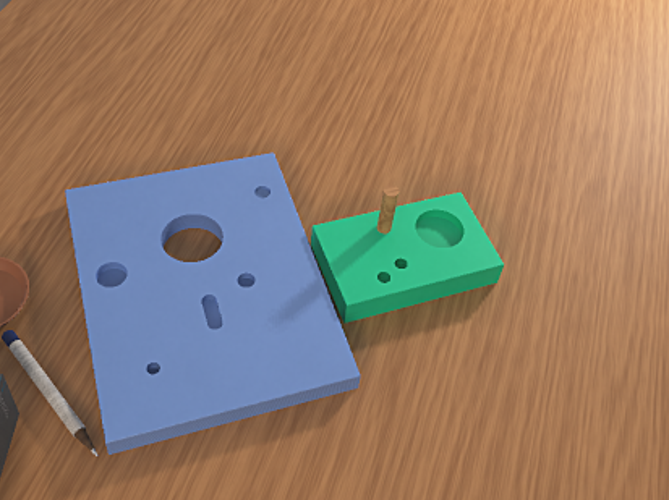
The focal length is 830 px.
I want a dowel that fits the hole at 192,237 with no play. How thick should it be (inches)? 1.8
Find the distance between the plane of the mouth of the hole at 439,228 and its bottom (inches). 0.4
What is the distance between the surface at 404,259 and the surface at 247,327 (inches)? 5.1
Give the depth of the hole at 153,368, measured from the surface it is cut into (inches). 0.3
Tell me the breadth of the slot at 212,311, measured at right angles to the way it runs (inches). 0.4
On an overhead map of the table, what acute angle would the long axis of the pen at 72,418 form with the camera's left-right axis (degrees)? 48
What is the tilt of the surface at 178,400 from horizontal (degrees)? 0
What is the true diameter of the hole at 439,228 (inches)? 1.5
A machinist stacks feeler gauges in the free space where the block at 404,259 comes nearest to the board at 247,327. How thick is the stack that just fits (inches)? 0.2
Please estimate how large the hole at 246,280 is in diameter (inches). 0.5
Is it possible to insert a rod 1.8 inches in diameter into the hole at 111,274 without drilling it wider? No
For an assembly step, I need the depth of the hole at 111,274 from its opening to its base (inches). 0.3
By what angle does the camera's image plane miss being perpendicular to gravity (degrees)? 38
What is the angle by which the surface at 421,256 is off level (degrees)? 0
